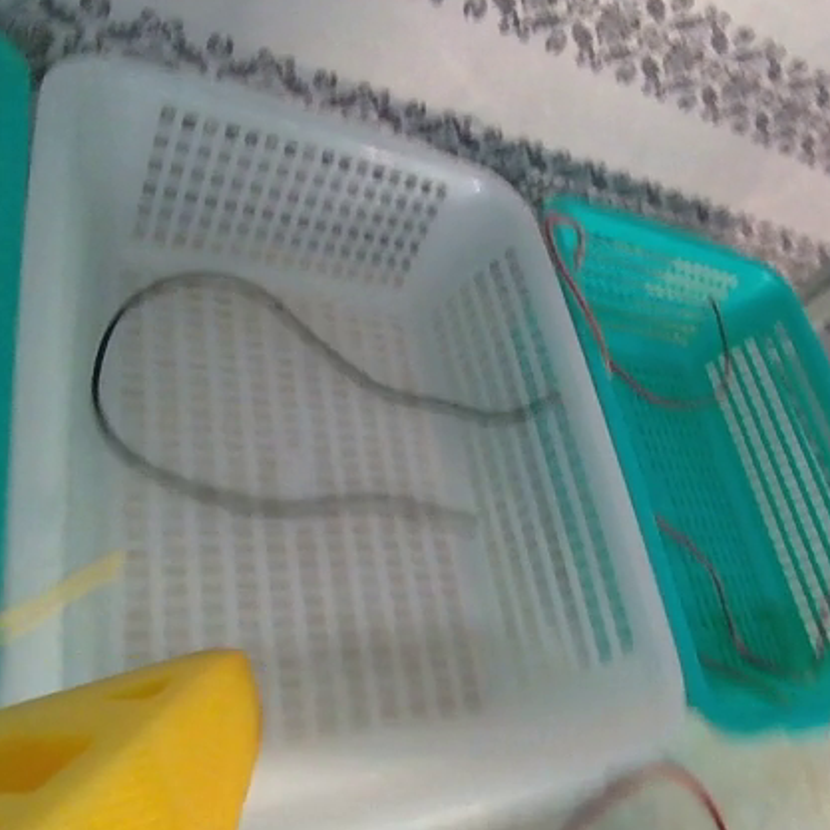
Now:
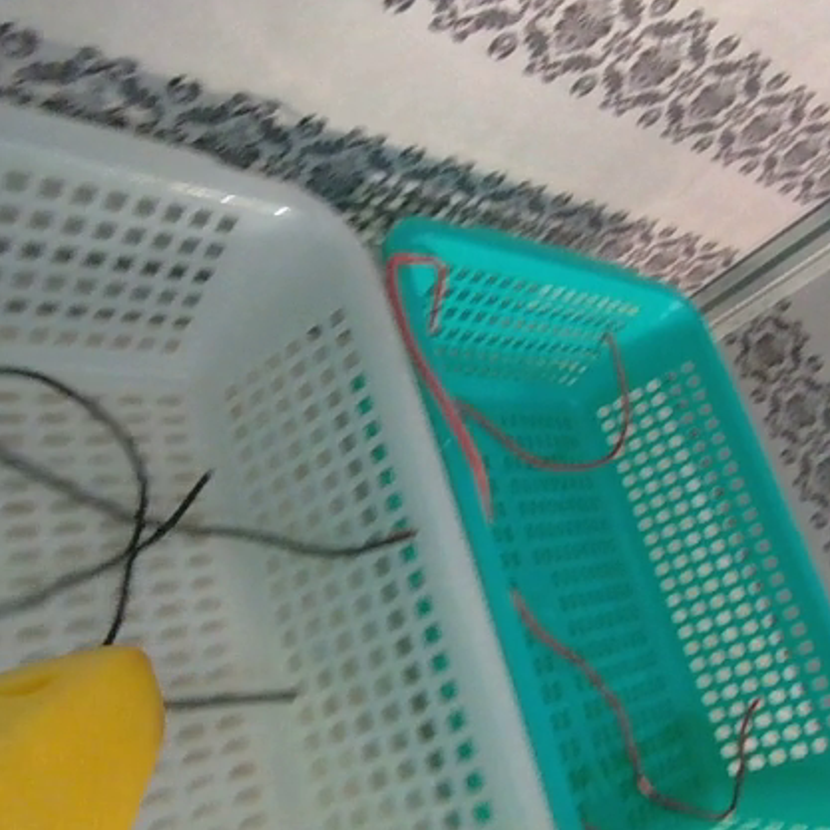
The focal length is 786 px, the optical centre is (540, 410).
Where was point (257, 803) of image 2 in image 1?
[454, 582]
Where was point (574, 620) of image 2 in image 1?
[682, 516]
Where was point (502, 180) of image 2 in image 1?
[628, 178]
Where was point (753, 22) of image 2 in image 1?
[817, 48]
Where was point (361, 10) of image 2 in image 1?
[530, 53]
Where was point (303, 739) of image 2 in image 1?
[485, 545]
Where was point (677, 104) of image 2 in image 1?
[763, 115]
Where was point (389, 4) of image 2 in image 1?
[548, 48]
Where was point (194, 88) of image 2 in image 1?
[421, 108]
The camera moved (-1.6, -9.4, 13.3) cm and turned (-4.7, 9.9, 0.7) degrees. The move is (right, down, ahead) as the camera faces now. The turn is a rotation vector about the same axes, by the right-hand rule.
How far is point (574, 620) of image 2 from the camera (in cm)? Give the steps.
Match in image 1: (682, 516)
Lens distortion: small
With the camera's turn undone = (682, 516) rotated by (4.7, -9.9, -0.7) degrees = (545, 449)
Parallax in y = 449 - 620 = -171 px
Pixels from centre = 449 - 410 = 39 px
Depth = (focal length * move down - pixels from centre * move ahead) / parallax = (786 * (-9.4) - 39 * 13.3) / (-171) = (-7388.4 - 518.7) / (-171) = -7907.1 / (-171) = 46.2 cm
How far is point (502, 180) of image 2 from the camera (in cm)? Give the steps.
Match in image 1: (628, 178)
Lens distortion: small
With the camera's turn undone = (628, 178) rotated by (4.7, -9.9, -0.7) degrees = (489, 107)
Parallax in y = 107 - 180 = -73 px
Pixels from centre = 107 - 410 = -303 px
Depth = (focal length * move down - pixels from centre * move ahead) / parallax = (786 * (-9.4) - (-303) * 13.3) / (-73) = (-7388.4 - (-4029.9)) / (-73) = -3358.5 / (-73) = 46.0 cm
